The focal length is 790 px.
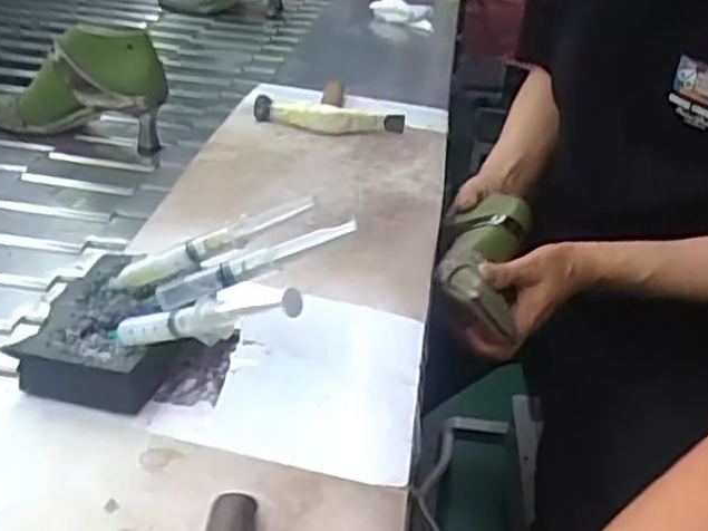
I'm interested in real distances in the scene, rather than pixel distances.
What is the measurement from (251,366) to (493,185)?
48.6cm

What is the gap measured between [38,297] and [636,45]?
0.57m

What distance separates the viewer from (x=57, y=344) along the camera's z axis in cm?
48.3

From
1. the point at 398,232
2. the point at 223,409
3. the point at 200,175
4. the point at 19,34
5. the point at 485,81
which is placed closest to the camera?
the point at 223,409

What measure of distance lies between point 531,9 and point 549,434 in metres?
0.49

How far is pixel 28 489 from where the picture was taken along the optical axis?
16.85 inches

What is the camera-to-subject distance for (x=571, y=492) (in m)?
0.82

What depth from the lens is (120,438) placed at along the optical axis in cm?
46.8

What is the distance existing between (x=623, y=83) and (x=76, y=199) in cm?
57.3

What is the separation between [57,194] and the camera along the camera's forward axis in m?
0.87

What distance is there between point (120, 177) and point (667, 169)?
1.921 ft

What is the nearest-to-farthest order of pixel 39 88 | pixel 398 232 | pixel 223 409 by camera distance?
1. pixel 223 409
2. pixel 398 232
3. pixel 39 88

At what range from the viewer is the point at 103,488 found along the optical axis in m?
0.43

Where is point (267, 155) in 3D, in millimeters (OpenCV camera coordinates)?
(-92, -116, 841)

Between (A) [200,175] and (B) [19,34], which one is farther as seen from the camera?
(B) [19,34]

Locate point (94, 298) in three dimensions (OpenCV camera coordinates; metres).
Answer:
(-0.170, 0.022, 0.526)

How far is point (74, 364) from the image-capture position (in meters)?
0.47

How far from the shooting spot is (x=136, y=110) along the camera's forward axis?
93.4cm

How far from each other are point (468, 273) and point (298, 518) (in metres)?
0.31

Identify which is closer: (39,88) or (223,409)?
(223,409)

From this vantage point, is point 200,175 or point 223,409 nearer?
point 223,409

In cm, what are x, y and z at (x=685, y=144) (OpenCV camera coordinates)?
(31.8, -11.6, 74.8)

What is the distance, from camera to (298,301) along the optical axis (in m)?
0.41
